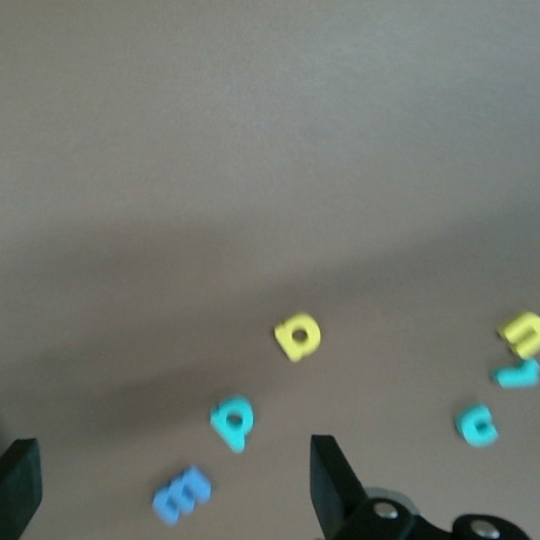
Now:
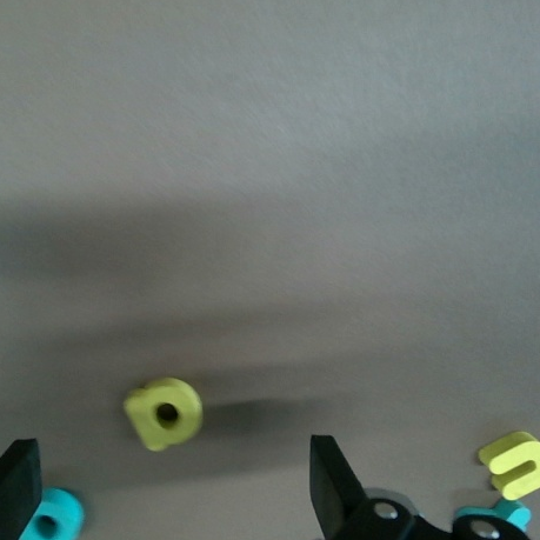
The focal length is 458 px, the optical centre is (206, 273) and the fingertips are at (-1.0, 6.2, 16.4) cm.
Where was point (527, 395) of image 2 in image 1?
[521, 286]
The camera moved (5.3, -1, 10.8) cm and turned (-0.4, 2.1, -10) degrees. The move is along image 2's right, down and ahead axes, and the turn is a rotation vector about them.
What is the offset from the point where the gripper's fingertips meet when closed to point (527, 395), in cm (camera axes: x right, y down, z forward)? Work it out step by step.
In image 1: (521, 286)
Lens distortion: small
Corrected for the turn = (521, 286) rotated by (0.4, -2.1, 10) degrees = (490, 334)
Parallax in y = 334 - 395 = -61 px
Pixels from centre = 334 - 273 = 61 px
Depth = (focal length * move down - pixels from centre * move ahead) / parallax = (458 * (-1) - 61 * 10.8) / (-61) = (-458 - 658.8) / (-61) = -1116.8 / (-61) = 18.3 cm
Right of the camera ≈ 13.0 cm
Down from the camera ≈ 5.0 cm
From the fingertips = (right, down, depth) - fingertips = (13.0, 5.0, 18.3) - (-1.0, 6.2, 16.4) = (14.0, -1.2, 1.9) cm
Is that point where the fingertips would close? no
